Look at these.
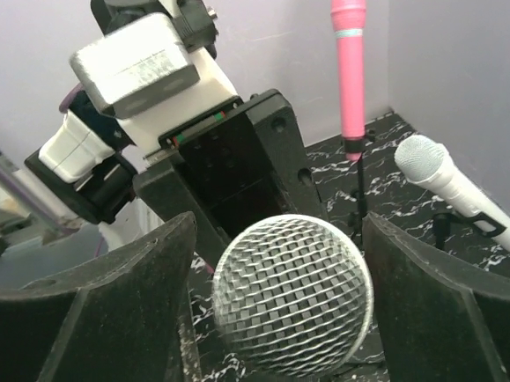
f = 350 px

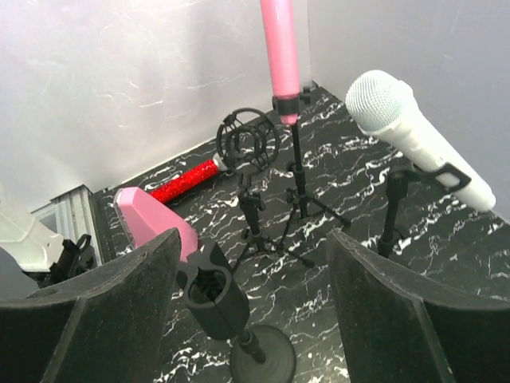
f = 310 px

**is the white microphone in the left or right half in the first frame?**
Right

